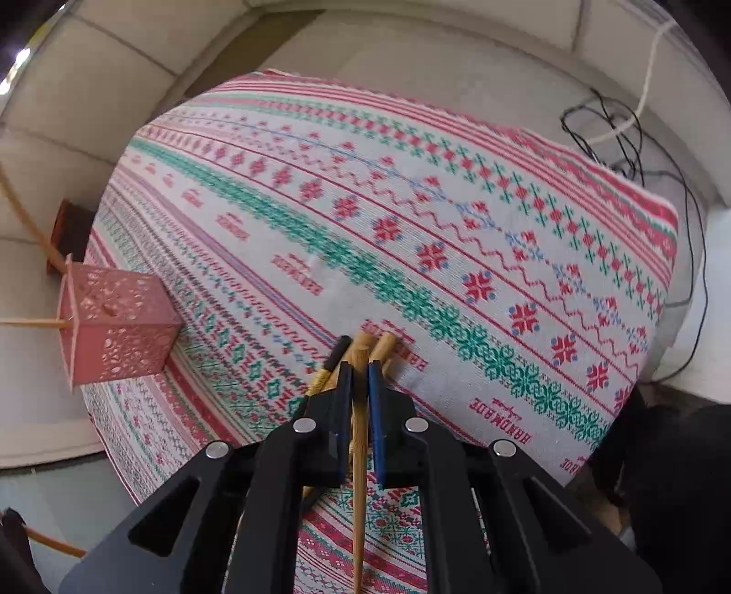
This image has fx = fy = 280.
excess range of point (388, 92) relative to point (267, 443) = 87 millimetres
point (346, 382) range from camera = 104 millimetres
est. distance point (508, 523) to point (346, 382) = 76 millimetres
